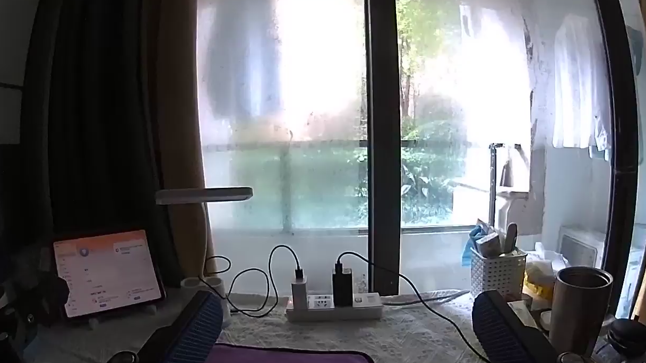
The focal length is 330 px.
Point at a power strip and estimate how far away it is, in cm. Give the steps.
Location: (367, 305)
Endpoints: (286, 309), (382, 306)
Size in pixels = √((382 - 286)² + (309 - 306)²) = 96 px
Actual size ≈ 18.6 cm
Distance = focal length · actual size / size in pixels = 330 · 18.6 / 96 = 63.9 cm
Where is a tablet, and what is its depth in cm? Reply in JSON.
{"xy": [108, 272], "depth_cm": 53.4}
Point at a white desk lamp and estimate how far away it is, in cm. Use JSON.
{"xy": [193, 195], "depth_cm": 44.5}
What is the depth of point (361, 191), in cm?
81.6
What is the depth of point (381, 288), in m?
0.799
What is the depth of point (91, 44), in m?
0.530
